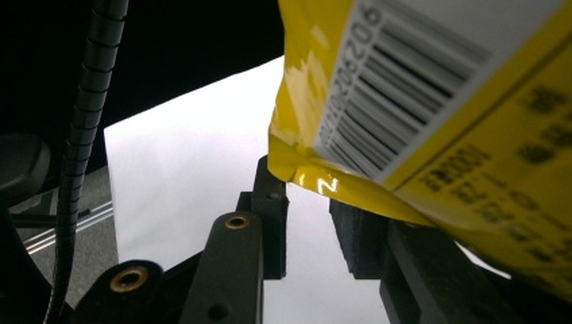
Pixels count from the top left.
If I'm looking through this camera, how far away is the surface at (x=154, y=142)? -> 329 millimetres, roughly.
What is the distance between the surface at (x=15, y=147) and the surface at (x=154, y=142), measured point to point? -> That's roughly 123 millimetres.
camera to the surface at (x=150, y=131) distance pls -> I'd estimate 345 millimetres.
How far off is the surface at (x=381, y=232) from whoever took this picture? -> Somewhere near 78 millimetres.
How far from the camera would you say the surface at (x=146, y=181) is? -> The depth is 290 millimetres.
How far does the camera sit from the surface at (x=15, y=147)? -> 221 millimetres, roughly.
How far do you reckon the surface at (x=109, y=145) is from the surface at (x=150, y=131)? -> About 49 millimetres apart.
